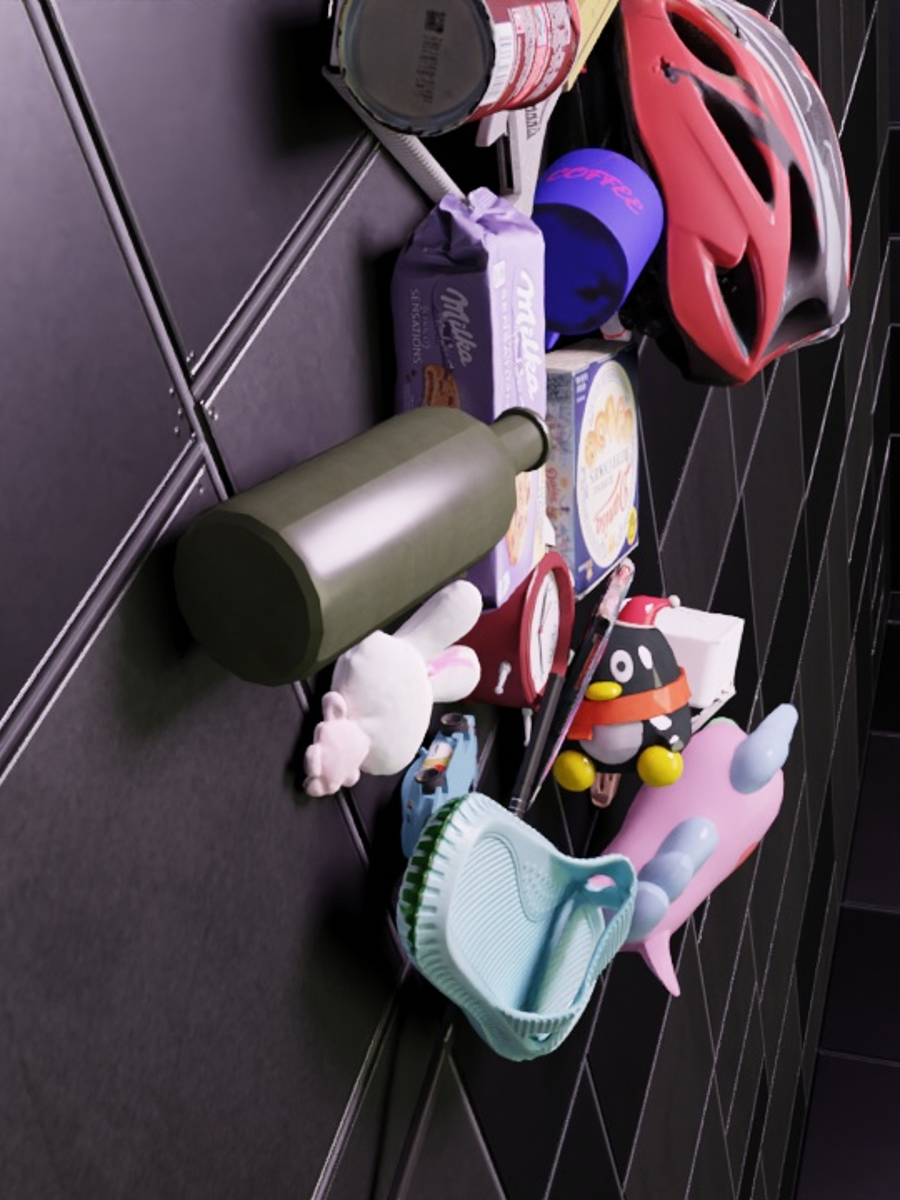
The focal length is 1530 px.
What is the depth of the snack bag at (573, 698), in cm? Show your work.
Edge pixels: (627, 558), (516, 814)
Real size ≈ 17.2 cm
Size in pixels = √((627 − 516)² + (814 − 558)²) = 279 px
Depth = focal length × real size / size in pixels = 1530 × 17.2 / 279 = 94.3 cm
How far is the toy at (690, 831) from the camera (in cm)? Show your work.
Edge pixels: (787, 702), (644, 961)
Real size ≈ 21.5 cm
Size in pixels = √((787 − 644)² + (961 − 702)²) = 296 px
Depth = focal length × real size / size in pixels = 1530 × 21.5 / 296 = 111.1 cm
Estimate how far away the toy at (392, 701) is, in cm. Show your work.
Edge pixels: (478, 590), (304, 790)
Real size ≈ 12.3 cm
Size in pixels = √((478 − 304)² + (790 − 590)²) = 265 px
Depth = focal length × real size / size in pixels = 1530 × 12.3 / 265 = 71.0 cm
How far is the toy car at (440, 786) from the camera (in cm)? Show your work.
Edge pixels: (475, 722), (401, 841)
Real size ≈ 7.4 cm
Size in pixels = √((475 − 401)² + (841 − 722)²) = 140 px
Depth = focal length × real size / size in pixels = 1530 × 7.4 / 140 = 80.9 cm
